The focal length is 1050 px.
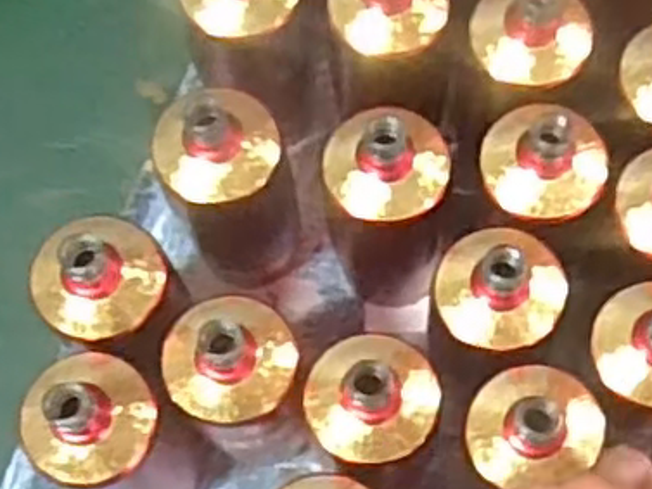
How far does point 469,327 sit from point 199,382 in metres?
0.159

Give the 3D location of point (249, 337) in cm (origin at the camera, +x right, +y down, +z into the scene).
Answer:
(-4.1, 5.3, 59.1)

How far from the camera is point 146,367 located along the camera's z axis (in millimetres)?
619

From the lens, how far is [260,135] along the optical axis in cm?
66.2

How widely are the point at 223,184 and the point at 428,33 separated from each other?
0.549 ft

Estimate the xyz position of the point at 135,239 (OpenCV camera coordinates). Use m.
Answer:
(-0.109, -0.001, 0.634)

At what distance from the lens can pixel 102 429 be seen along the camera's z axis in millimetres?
588

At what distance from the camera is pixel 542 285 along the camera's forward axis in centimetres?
61.4

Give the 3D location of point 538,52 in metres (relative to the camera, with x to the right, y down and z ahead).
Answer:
(0.135, -0.118, 0.671)

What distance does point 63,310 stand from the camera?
632 millimetres

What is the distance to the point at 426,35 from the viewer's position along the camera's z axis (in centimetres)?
69.6

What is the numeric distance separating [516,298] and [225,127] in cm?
20.2

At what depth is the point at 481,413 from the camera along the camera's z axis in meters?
0.585

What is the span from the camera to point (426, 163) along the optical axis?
640 millimetres

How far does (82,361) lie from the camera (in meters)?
0.604
